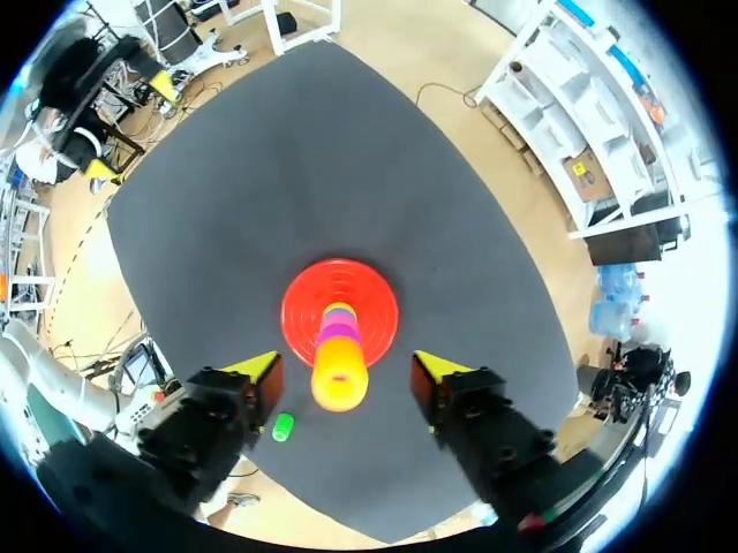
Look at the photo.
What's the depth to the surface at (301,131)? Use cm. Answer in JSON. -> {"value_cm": 36.6}
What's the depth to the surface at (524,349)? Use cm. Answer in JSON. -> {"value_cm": 37.5}
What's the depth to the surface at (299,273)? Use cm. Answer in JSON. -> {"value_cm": 36.0}
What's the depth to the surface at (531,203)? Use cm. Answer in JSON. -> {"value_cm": 112.0}
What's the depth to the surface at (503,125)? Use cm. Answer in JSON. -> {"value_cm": 106.9}
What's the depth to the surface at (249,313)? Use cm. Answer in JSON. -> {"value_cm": 35.3}
